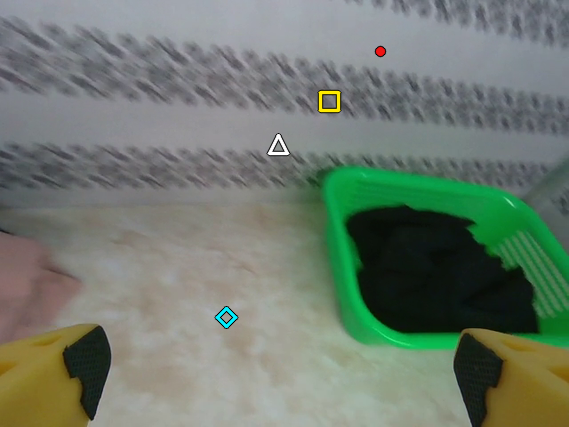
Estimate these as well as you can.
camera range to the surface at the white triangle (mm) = 472
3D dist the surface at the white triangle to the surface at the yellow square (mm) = 86
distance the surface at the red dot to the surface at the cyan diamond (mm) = 360
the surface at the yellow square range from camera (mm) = 438
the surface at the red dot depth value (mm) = 400
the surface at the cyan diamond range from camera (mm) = 421
